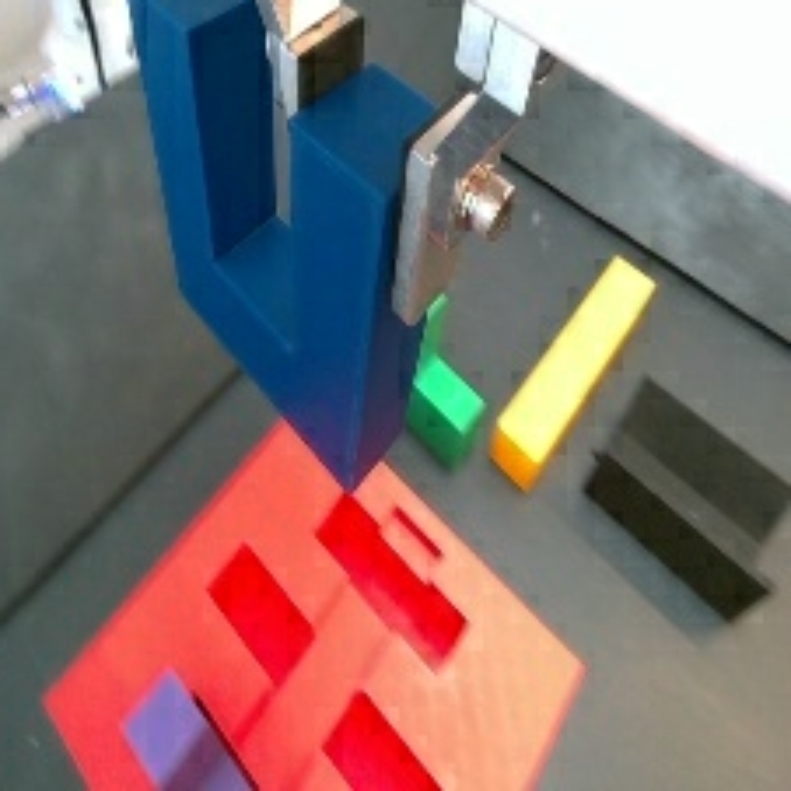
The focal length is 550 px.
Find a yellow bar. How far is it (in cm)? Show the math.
Position in the image: (551, 400)
Opposite edges: (505, 468), (631, 271)
Size in the image = √((631 − 505)² + (468 − 271)²) = 234 px
True size ≈ 19.8 cm
Depth = focal length × true size / size in the image = 550 × 19.8 / 234 = 46.5 cm
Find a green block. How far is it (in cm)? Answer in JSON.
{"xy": [446, 414], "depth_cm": 42.7}
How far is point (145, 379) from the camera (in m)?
0.450
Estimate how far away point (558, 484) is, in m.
0.446
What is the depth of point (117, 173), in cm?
43.6
